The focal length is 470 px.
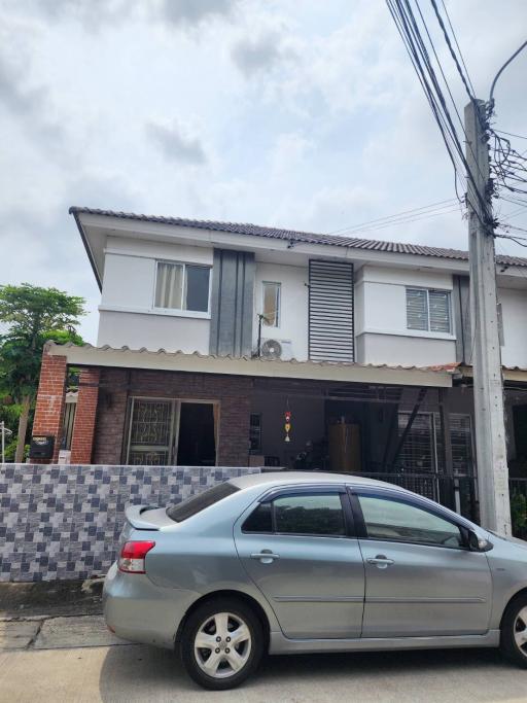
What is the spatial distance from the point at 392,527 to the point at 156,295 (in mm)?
7399

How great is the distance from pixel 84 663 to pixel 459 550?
10.1ft

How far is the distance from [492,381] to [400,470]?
4.51 meters

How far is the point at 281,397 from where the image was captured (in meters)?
11.1

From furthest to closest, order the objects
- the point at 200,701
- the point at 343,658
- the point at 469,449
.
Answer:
the point at 469,449 > the point at 343,658 > the point at 200,701

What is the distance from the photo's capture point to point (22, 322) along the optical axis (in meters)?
16.8

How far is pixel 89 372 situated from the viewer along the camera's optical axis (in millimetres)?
9328

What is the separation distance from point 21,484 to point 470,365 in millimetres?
6566

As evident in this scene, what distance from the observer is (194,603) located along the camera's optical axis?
10.8ft

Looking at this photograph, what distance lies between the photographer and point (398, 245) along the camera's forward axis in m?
12.4

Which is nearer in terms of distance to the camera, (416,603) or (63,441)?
(416,603)

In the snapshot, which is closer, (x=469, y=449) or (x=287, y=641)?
(x=287, y=641)

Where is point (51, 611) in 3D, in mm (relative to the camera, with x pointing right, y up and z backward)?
(-2136, -2630, -4797)

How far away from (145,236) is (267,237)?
2.53 m

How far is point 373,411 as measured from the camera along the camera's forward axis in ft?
34.7

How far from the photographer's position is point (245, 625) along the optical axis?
335 centimetres

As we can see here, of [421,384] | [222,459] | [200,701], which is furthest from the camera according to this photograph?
[222,459]

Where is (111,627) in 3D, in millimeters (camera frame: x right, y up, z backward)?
(-1050, -1908, -3285)

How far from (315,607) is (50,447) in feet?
15.1

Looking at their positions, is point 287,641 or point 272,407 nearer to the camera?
point 287,641

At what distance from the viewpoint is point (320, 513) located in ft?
12.3

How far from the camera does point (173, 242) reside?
1009cm

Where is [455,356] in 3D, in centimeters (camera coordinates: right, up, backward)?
(442, -12, -1094)
